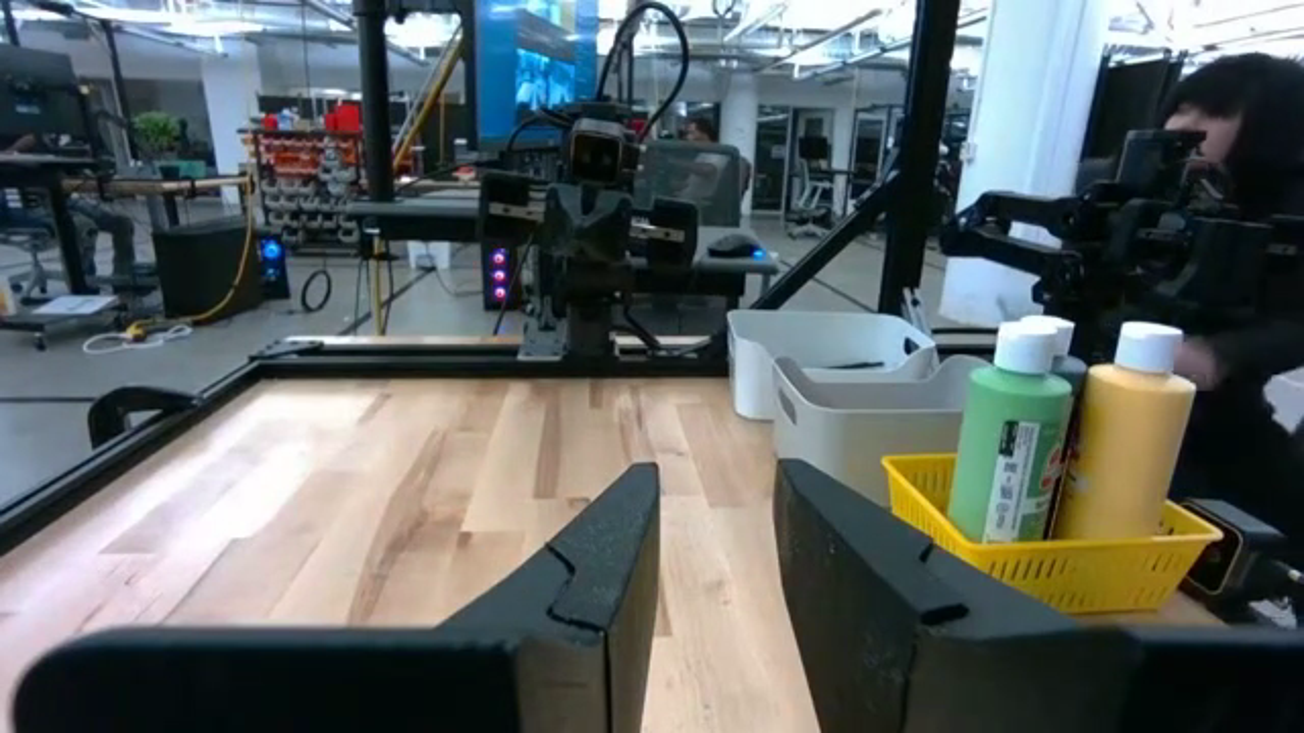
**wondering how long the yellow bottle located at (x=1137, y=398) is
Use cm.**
12.0cm

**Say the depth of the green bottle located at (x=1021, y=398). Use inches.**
13.1in

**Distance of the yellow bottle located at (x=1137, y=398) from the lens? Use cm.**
34.2cm

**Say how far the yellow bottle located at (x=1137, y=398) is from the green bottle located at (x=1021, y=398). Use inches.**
2.6in

